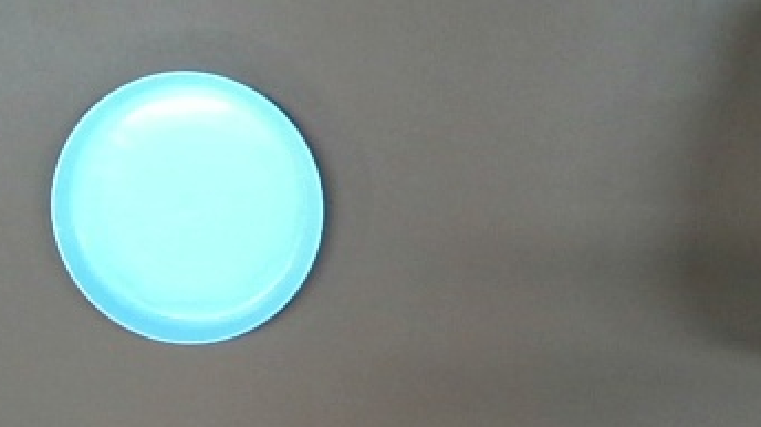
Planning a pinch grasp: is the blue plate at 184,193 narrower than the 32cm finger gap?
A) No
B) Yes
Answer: B)
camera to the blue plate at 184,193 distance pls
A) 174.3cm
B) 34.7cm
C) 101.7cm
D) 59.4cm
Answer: D)
